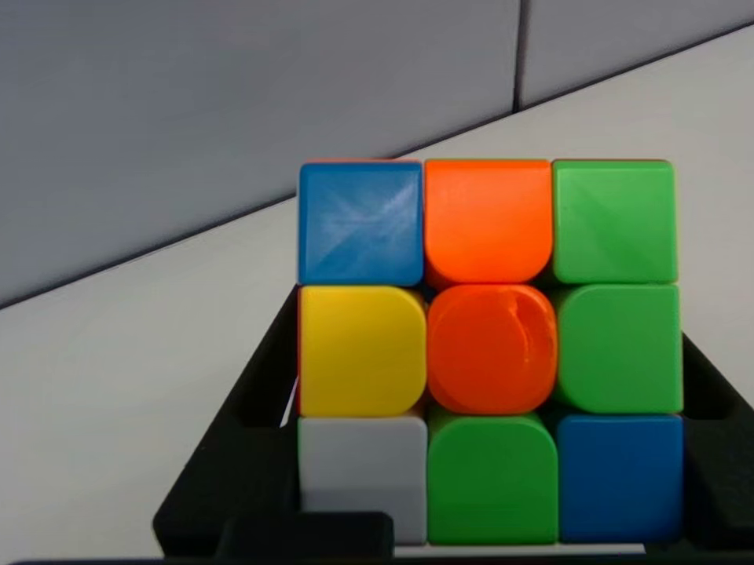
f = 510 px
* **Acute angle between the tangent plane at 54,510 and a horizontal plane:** 0°
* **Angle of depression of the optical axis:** 72°
